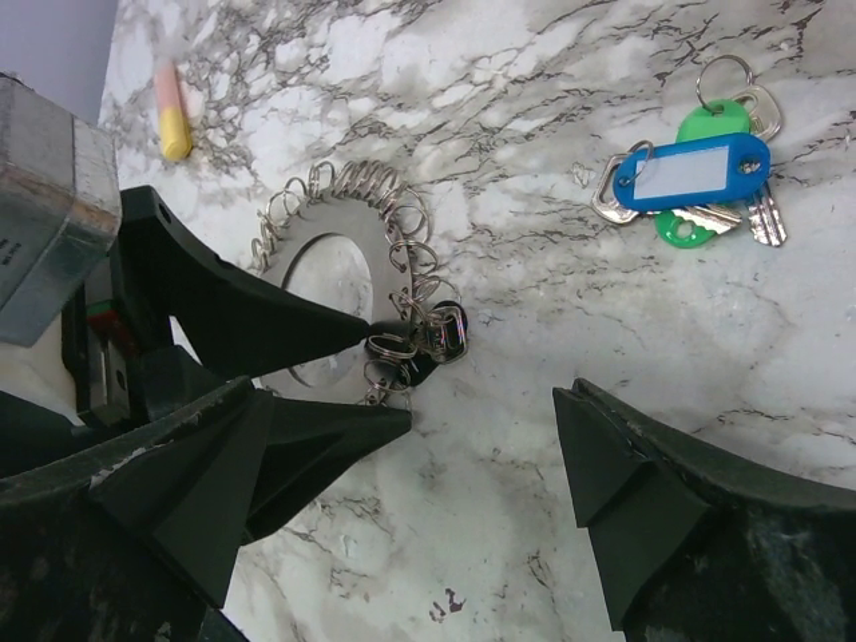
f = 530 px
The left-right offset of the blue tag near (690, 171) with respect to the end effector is 9 cm right.
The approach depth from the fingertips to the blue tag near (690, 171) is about 7 cm.
